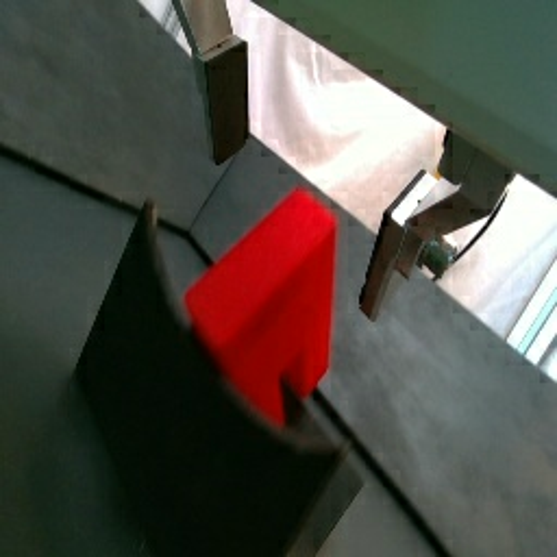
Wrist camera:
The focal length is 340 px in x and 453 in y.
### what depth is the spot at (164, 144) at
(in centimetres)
43.4

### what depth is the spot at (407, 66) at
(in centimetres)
7.0

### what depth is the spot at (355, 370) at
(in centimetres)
35.0

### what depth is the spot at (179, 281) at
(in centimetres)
34.2

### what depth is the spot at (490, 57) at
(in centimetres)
6.1

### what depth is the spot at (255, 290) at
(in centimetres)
12.8

